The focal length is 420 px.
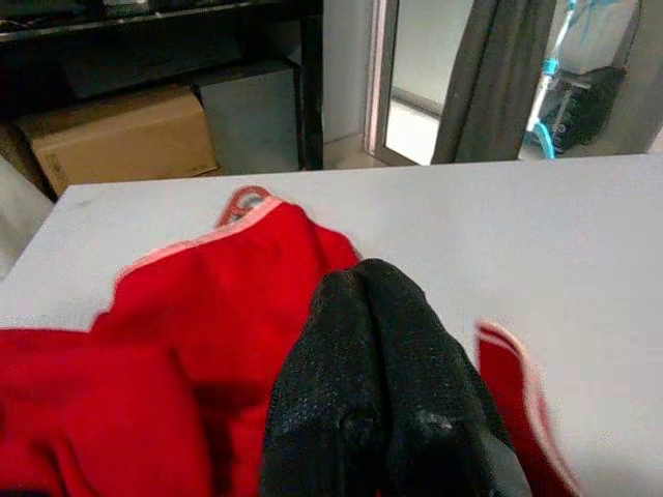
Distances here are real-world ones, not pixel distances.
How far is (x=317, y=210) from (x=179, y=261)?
103mm

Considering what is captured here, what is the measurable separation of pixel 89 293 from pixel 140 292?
29 mm

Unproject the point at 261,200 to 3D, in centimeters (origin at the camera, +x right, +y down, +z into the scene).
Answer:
(-5.1, -3.4, 31.1)

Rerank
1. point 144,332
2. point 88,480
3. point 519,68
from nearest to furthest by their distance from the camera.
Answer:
point 88,480 < point 144,332 < point 519,68

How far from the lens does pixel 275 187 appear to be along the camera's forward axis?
0.325m

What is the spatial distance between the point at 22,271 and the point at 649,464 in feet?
1.092

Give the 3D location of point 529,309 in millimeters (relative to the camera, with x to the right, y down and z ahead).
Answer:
(111, 35, 229)

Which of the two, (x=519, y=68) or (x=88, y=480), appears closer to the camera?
(x=88, y=480)

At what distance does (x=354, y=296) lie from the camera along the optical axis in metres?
0.079

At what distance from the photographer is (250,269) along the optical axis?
0.253 meters

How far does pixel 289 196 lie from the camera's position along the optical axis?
1.037ft

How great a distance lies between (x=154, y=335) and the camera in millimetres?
209

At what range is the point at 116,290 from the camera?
0.232 meters

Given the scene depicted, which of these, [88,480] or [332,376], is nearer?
[332,376]

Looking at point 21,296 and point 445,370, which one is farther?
point 21,296

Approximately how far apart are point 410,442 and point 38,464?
151 millimetres

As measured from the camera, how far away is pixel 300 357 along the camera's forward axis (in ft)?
0.218

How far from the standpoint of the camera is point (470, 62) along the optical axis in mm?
1054

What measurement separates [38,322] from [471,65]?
1110mm

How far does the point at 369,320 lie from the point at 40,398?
16.4 cm

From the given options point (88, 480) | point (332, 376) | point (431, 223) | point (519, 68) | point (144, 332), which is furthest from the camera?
point (519, 68)

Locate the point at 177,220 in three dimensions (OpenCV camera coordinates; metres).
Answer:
(-0.107, -0.018, 0.290)

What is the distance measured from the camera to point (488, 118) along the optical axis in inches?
42.04
